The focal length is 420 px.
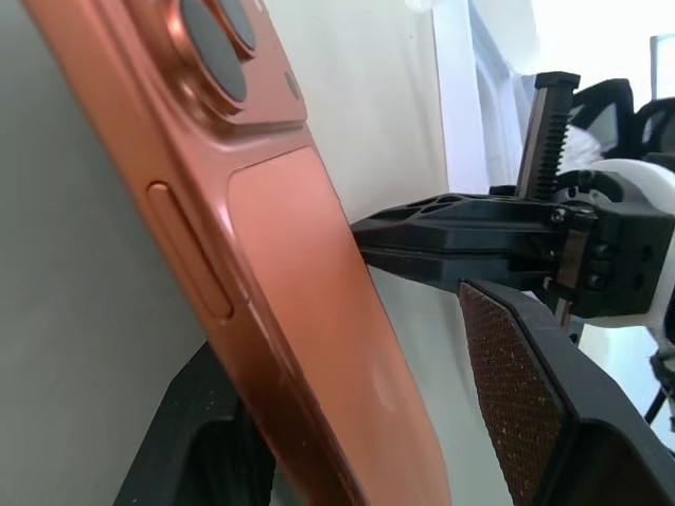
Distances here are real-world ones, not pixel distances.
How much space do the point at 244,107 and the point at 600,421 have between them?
0.068 m

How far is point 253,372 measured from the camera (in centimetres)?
5.8

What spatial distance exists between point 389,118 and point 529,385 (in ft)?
0.476

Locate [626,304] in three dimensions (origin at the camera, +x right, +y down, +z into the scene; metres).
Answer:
(0.099, 0.018, 0.142)

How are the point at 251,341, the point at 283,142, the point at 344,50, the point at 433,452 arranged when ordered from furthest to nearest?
the point at 344,50 → the point at 433,452 → the point at 283,142 → the point at 251,341

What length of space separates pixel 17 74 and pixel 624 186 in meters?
0.170

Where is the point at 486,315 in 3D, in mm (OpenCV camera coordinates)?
(31, 13, 85)

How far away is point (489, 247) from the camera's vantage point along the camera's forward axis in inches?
5.51

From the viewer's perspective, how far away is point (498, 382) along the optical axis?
0.077 metres

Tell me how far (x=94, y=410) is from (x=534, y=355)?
7.4 centimetres

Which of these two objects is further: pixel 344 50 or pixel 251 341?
pixel 344 50

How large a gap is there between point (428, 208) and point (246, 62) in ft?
0.268

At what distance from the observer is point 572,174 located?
158 millimetres

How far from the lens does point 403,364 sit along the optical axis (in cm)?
11.7

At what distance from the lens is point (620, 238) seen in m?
0.134

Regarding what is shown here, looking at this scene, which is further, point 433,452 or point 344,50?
point 344,50

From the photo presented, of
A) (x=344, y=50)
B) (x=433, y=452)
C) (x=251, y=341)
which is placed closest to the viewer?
(x=251, y=341)

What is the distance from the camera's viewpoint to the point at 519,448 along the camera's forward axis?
0.222ft

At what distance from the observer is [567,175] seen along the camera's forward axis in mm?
160

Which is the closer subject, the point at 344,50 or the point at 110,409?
the point at 110,409

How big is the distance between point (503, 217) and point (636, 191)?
0.154ft

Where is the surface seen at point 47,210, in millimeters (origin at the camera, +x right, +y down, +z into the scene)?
(-50, -7, 70)

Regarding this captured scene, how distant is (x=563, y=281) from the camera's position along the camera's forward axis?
0.146 metres
